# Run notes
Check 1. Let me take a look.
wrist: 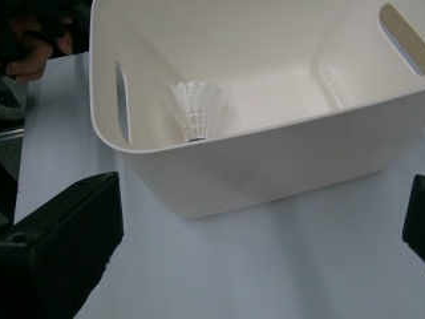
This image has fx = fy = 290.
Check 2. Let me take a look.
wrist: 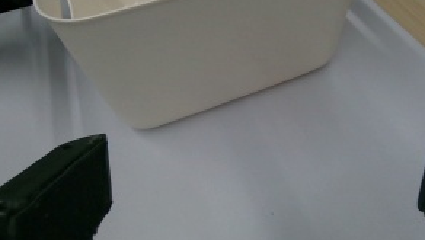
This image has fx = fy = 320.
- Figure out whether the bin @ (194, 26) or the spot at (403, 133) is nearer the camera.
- The bin @ (194, 26).
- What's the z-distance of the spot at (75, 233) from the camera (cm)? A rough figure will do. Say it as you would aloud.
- Seven centimetres.
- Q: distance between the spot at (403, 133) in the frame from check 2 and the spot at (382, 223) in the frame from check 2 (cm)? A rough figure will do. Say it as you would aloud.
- Nine centimetres.
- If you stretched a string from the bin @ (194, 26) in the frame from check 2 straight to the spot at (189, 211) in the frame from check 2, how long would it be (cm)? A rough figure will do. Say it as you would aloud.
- Fifteen centimetres.
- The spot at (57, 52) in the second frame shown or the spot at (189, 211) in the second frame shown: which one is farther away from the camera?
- The spot at (57, 52) in the second frame shown.
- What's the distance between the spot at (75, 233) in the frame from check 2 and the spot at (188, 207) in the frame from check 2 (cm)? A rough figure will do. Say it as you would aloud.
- Twenty-one centimetres.
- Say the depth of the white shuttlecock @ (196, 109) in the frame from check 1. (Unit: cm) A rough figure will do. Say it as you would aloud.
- Thirty-two centimetres.
